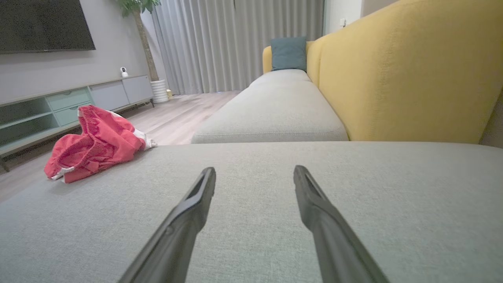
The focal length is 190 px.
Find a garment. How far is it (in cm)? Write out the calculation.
Pixel: (92, 143)
Opposite edges: (81, 106), (105, 170)
Span in pixels = √((105 - 81)² + (170 - 106)²) = 68 px
True span ≈ 15.3 cm
Depth = focal length · true span / span in pixels = 190 · 15.3 / 68 = 42.8 cm
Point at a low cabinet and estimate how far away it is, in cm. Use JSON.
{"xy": [70, 105], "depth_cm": 187.9}
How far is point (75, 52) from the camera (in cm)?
219.0
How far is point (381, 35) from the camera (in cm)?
46.2
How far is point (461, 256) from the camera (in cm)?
17.2
